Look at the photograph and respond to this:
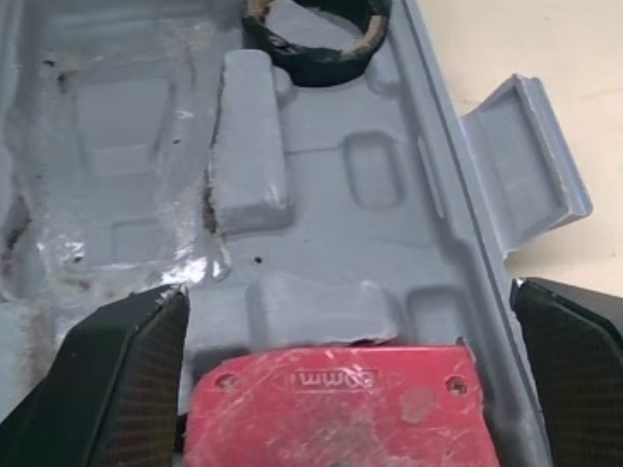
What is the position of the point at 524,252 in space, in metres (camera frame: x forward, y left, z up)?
(0.175, -0.055, -0.005)

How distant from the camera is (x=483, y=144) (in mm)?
171

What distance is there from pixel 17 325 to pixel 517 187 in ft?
0.396

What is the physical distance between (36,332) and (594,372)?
0.119 meters

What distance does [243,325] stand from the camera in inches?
5.96

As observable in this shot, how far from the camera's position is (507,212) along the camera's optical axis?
0.533ft

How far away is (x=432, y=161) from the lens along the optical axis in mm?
175

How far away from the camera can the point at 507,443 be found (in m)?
0.137

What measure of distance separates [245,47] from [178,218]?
6.4 cm

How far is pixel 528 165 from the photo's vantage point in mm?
160

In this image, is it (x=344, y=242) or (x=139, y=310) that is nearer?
(x=139, y=310)

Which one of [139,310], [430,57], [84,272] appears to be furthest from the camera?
[430,57]

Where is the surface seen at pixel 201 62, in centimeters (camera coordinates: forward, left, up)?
(19.9, 3.3, 5.1)

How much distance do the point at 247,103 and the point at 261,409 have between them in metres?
0.089

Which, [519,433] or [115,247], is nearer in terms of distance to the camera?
[519,433]

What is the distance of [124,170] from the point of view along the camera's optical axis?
17.5 centimetres

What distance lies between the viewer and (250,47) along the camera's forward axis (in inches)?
7.89
